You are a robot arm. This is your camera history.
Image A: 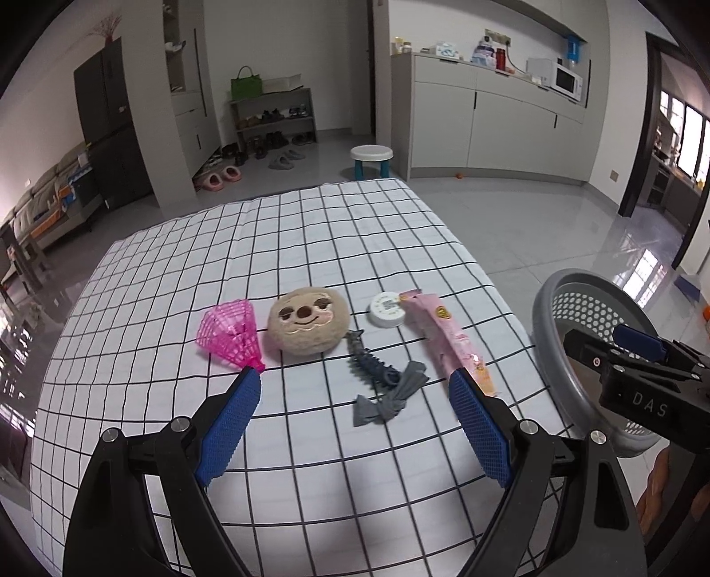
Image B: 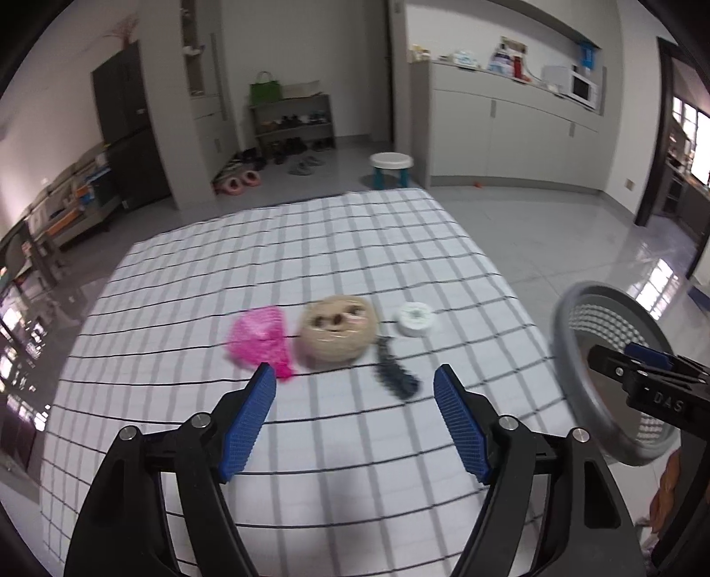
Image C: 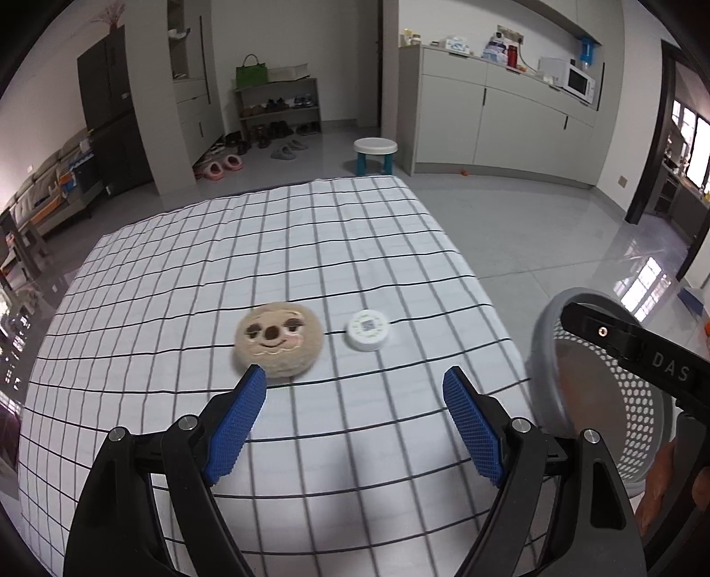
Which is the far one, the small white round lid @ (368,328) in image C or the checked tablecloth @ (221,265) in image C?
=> checked tablecloth
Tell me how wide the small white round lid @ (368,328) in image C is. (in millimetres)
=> 38
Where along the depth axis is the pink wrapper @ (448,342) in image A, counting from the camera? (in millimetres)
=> 220
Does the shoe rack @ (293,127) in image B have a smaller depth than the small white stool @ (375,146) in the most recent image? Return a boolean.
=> False
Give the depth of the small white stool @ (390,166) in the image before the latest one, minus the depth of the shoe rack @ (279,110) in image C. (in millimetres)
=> -599
